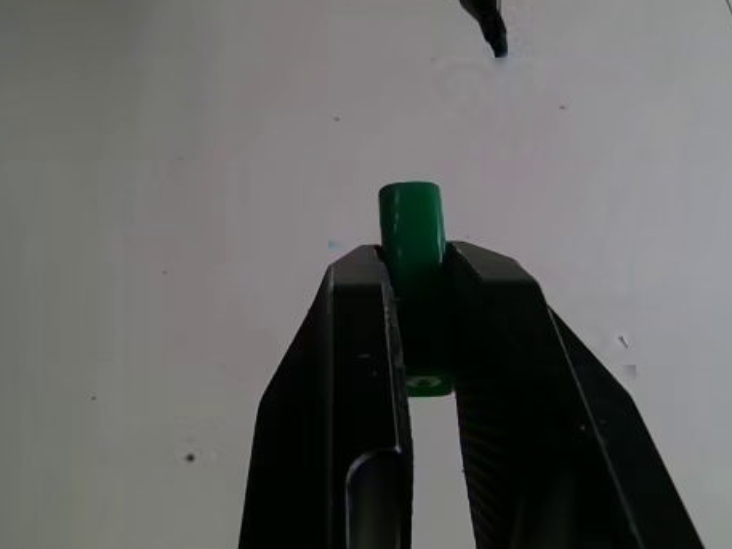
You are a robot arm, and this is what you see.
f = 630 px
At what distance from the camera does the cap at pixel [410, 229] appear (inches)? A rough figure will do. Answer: ~4 in
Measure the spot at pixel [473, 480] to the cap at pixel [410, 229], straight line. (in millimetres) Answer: ~36 mm
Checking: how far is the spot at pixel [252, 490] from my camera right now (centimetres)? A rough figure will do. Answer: ~6 cm
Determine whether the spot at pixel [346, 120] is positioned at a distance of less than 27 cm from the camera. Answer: yes
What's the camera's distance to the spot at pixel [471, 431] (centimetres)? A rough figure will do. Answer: ~8 cm
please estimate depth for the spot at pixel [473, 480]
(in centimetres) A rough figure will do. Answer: ~8 cm
